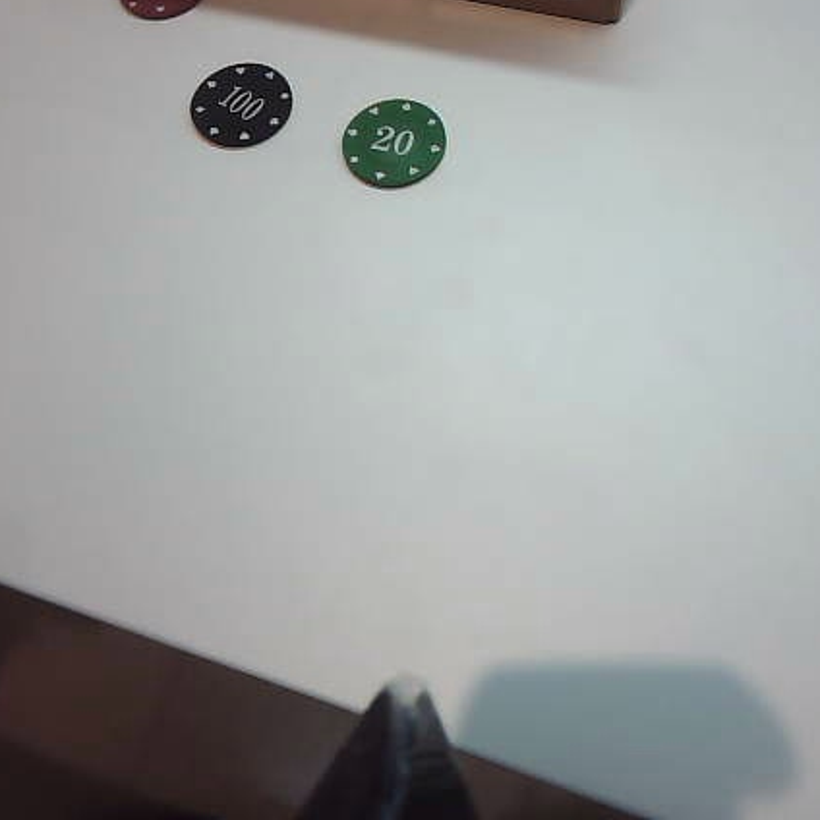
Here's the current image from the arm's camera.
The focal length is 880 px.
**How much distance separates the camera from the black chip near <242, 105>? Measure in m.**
0.337 m

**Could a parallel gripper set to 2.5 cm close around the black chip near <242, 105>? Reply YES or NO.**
NO

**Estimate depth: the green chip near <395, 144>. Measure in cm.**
32.5 cm

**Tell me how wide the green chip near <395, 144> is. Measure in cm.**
4.0 cm

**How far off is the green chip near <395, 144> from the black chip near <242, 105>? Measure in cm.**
6.3 cm

